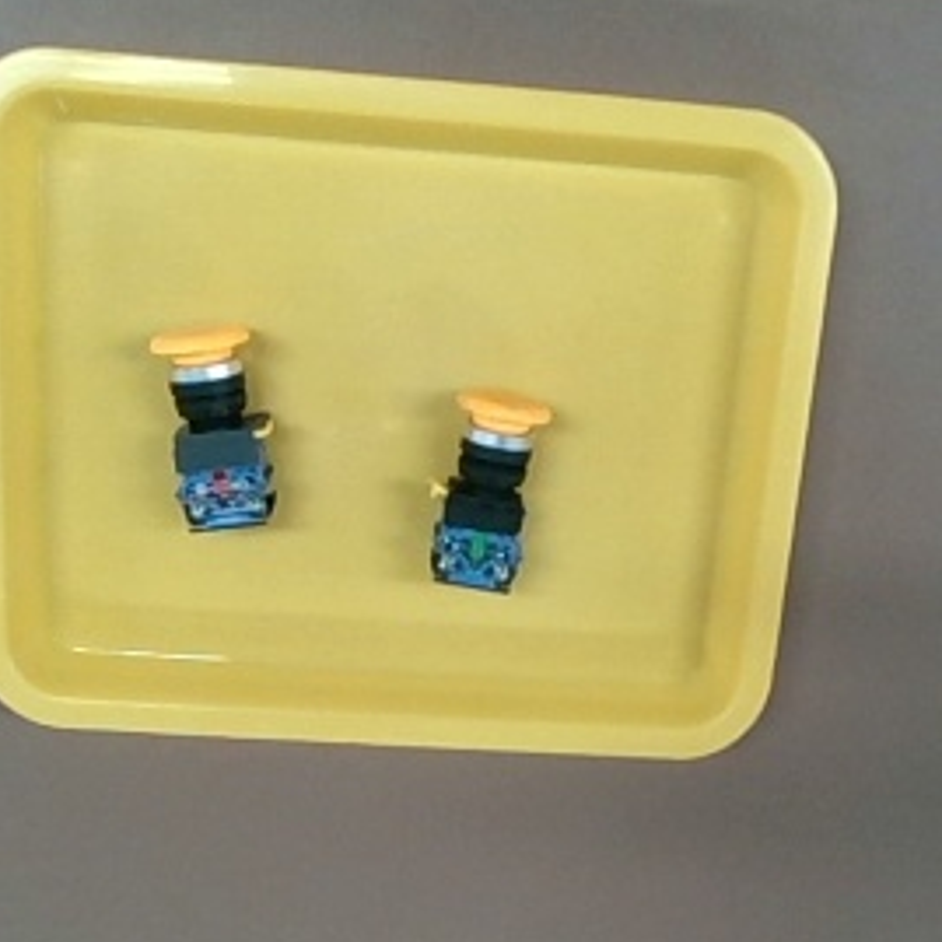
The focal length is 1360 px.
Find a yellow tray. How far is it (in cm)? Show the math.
Pixel: (418, 239)
Edge pixels: (353, 740), (402, 83)
Span in pixels = √((402 - 353)² + (740 - 83)²) = 659 px
Physical span ≈ 26.3 cm
Depth = focal length · physical span / span in pixels = 1360 · 26.3 / 659 = 54.3 cm
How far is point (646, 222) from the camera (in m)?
0.547
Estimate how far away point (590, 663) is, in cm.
60.2
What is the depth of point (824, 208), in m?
0.526
